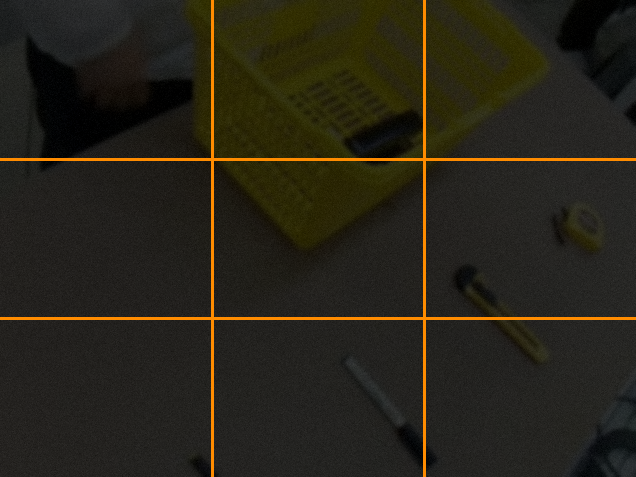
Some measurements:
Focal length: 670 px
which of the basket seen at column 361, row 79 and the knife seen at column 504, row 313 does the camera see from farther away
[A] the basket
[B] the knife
A
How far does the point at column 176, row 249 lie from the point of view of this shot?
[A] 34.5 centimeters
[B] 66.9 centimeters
B
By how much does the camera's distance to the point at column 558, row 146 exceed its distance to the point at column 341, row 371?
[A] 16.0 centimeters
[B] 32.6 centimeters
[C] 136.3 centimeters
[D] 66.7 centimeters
B
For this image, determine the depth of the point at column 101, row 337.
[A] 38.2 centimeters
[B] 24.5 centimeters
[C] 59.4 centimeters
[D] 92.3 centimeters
C
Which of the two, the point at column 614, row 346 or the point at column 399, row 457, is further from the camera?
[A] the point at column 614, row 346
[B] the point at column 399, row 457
A
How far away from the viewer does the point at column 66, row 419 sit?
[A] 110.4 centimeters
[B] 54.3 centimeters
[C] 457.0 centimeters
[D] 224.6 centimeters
B
